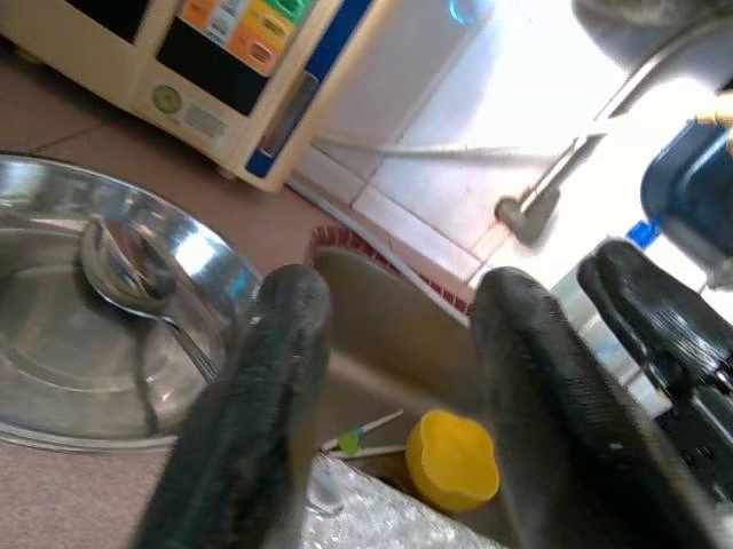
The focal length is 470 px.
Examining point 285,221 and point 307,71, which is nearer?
point 307,71

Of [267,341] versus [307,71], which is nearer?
[267,341]

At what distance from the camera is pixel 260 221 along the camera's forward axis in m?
0.38

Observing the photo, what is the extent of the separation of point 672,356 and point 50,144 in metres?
0.35

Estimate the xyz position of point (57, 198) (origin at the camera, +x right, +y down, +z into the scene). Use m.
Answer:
(-0.146, -0.037, 0.215)

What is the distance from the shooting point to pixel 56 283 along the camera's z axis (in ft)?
0.66

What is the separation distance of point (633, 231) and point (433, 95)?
0.30 meters

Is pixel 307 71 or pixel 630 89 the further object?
pixel 630 89

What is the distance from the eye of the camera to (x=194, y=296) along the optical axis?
238mm

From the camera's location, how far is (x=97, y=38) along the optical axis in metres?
0.30

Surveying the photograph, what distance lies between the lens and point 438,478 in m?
0.46

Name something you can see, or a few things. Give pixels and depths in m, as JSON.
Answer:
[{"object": "sink", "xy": [378, 356], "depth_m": 0.550}, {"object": "yellow cup", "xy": [455, 459], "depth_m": 0.502}, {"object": "spoon", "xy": [127, 269], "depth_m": 0.220}, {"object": "steel bowl", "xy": [57, 379], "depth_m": 0.173}]

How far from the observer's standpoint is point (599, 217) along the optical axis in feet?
1.95

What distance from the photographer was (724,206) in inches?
21.11

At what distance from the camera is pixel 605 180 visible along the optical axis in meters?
0.57

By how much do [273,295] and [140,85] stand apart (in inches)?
11.82

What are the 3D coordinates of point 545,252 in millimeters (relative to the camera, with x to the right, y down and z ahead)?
(235, -32, 613)

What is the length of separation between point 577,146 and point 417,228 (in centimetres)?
20.5
